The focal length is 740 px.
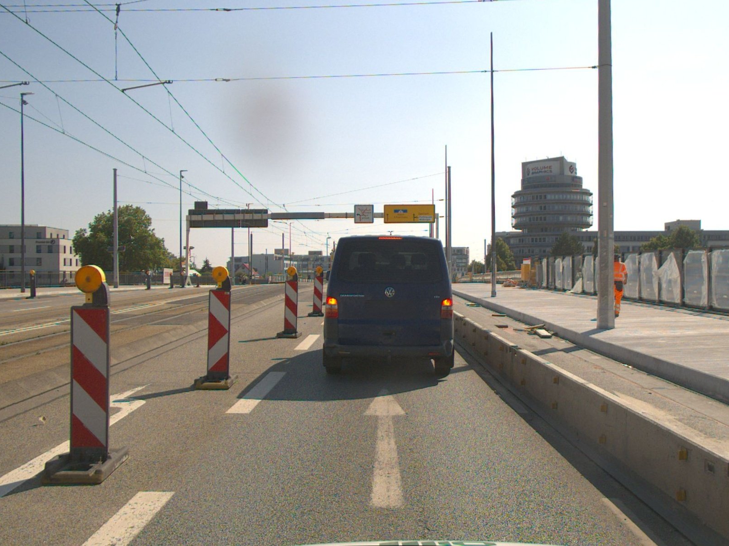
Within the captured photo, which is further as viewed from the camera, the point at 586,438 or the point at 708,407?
the point at 708,407

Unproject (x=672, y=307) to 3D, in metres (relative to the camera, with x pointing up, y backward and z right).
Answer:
(-1.04, -22.73, 9.68)

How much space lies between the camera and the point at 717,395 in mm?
9544

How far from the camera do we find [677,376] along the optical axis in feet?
35.8

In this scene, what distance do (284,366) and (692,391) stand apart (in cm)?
599

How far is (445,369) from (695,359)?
4.02 metres

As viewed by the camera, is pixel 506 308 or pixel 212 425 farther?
pixel 506 308

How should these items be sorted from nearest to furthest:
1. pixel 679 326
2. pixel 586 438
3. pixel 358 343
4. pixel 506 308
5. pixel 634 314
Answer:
pixel 586 438 < pixel 358 343 < pixel 679 326 < pixel 634 314 < pixel 506 308

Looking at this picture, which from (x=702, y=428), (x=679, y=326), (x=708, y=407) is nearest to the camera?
(x=702, y=428)

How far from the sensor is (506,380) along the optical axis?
32.8ft

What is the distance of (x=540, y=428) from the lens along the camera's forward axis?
7.15 metres

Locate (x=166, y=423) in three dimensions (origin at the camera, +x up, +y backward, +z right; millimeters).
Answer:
(-1409, -7312, -1932)

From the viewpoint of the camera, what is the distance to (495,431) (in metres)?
7.04

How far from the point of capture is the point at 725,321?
692 inches

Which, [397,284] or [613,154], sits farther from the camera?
[613,154]

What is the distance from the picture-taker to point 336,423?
7.34 meters

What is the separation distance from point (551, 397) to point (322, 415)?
2.45 meters

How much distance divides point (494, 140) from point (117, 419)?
31284 millimetres

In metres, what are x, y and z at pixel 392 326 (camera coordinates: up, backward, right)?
(-0.69, -9.91, 0.38)

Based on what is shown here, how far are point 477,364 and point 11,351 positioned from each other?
7.46 m

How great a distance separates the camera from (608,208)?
55.4ft

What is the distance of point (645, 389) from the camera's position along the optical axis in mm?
9616

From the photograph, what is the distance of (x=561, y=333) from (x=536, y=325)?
2995 millimetres
